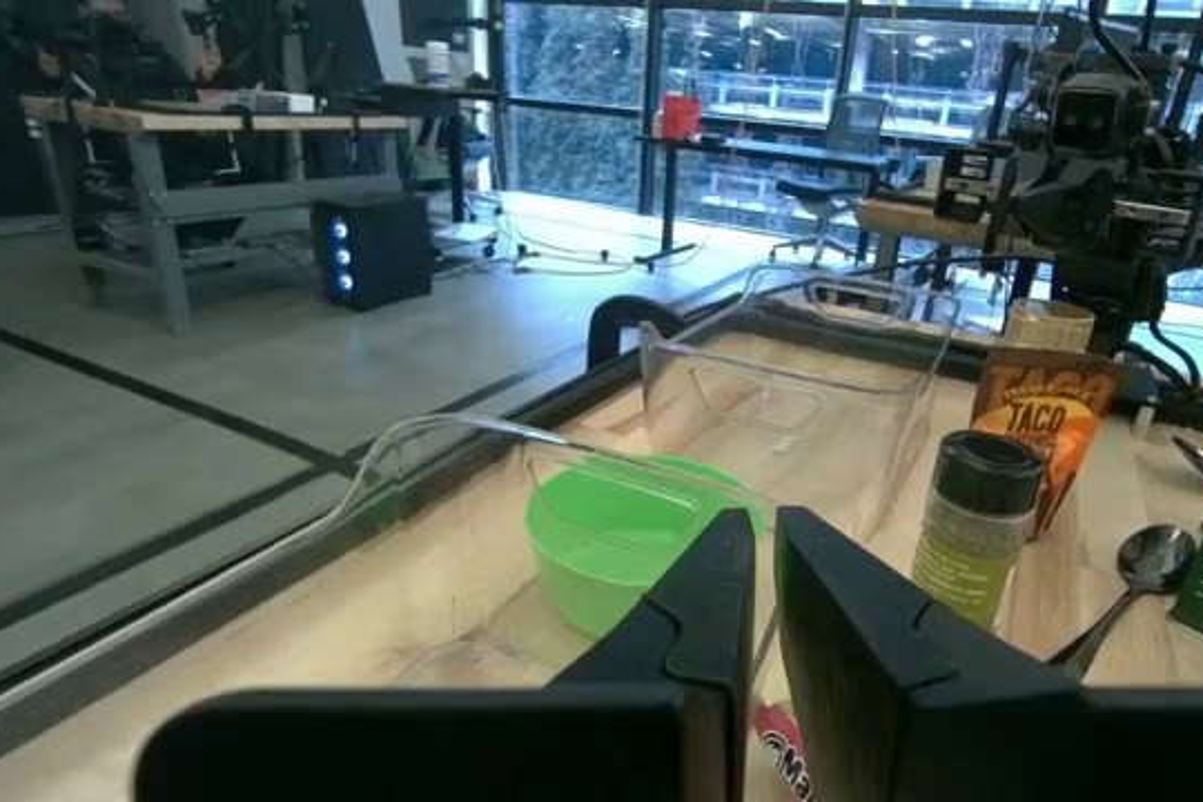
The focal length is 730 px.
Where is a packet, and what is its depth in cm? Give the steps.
Pixel: (1045, 393)
Opposite edges: (976, 398), (1084, 451)
Span in pixels = √((1084 - 976)² + (451 - 398)²) = 120 px
Real span ≈ 6.9 cm
Depth = focal length × real span / span in pixels = 730 × 6.9 / 120 = 42.0 cm
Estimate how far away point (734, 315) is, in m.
0.781
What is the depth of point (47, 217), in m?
3.820
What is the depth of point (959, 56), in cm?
392.7
